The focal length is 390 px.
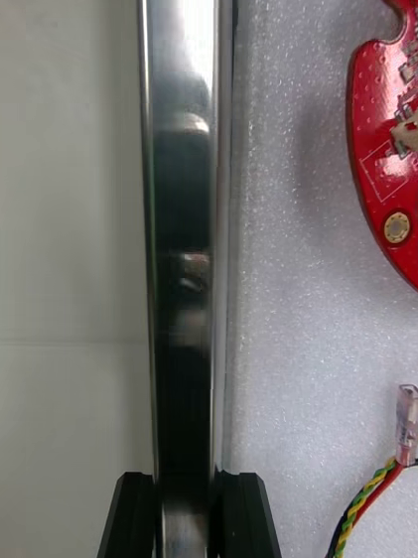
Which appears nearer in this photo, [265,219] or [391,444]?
[265,219]

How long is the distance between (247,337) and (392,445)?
65 mm

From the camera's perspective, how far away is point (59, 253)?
110 millimetres

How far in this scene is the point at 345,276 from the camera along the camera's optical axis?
116mm

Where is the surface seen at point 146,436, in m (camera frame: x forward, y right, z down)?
(0.128, -0.021, 0.052)

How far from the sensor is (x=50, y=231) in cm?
10.8

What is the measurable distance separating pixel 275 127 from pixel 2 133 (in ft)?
0.233

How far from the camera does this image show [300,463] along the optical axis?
0.439 ft

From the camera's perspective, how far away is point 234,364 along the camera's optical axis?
0.122m

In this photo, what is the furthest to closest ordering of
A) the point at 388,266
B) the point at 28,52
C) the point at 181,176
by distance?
the point at 388,266 > the point at 28,52 > the point at 181,176

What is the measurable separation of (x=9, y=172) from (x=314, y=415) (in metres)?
0.118

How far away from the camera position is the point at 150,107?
6.5 centimetres

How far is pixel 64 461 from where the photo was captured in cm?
12.9

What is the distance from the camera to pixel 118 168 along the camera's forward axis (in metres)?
0.104

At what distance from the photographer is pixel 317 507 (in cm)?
13.9

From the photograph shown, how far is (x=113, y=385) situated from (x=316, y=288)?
69 millimetres

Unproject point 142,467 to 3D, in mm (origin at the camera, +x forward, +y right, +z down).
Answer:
(131, -23, 65)

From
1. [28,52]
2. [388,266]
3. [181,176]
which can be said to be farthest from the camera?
[388,266]

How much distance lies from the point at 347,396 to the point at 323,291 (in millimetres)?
38

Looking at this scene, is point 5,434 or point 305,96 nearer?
point 305,96

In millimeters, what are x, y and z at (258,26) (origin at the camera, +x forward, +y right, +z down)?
(97, 12, -62)

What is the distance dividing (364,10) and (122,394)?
0.123 meters

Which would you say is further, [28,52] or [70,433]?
[70,433]
